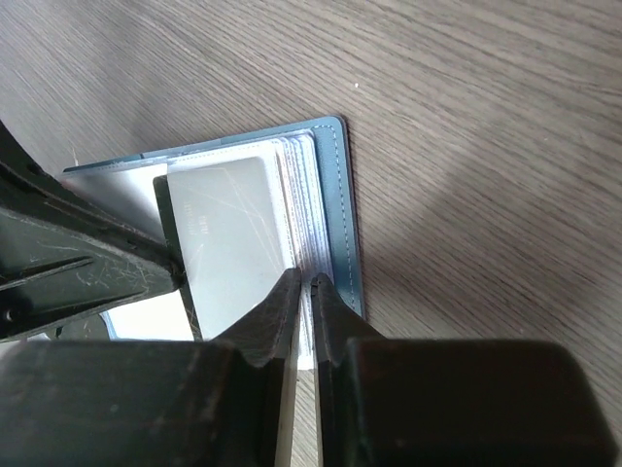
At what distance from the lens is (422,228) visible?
0.13 metres

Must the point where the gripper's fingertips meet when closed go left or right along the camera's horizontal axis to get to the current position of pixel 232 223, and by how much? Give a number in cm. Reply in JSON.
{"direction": "left", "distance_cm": 3.0}

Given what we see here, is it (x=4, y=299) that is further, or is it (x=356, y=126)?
(x=4, y=299)

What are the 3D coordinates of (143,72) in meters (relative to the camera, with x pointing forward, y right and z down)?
(0.209, -0.094, -0.089)

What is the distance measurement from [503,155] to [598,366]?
65 millimetres

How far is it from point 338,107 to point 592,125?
0.255 ft

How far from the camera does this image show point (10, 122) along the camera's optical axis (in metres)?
0.35

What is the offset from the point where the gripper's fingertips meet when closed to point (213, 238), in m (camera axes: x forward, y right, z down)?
(0.011, -0.039, -0.016)

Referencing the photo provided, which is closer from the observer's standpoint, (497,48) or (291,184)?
(497,48)

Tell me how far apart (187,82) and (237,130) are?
4.3 cm

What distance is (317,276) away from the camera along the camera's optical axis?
14.2 cm

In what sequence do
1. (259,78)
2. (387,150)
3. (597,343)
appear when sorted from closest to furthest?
(597,343) → (387,150) → (259,78)

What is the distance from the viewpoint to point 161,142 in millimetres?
210

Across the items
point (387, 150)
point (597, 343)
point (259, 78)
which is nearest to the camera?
point (597, 343)

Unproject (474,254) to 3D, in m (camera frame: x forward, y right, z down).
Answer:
(0.120, 0.051, 0.007)

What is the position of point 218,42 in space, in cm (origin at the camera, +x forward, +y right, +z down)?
(17.1, -4.3, -8.6)

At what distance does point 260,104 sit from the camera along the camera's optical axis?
0.531ft

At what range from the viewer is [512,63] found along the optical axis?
0.342 feet

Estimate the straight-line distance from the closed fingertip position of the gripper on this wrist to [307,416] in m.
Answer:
0.08

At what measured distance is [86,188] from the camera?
190mm

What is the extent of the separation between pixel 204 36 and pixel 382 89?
0.10 metres

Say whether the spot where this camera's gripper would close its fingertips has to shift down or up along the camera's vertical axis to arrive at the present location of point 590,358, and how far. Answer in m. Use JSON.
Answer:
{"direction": "down", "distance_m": 0.017}

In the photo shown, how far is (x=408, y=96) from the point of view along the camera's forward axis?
12.3 centimetres

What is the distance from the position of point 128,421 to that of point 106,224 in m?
0.15

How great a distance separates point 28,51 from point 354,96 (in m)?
0.30

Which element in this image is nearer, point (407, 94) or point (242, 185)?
point (407, 94)

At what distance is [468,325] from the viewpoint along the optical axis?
0.12 m
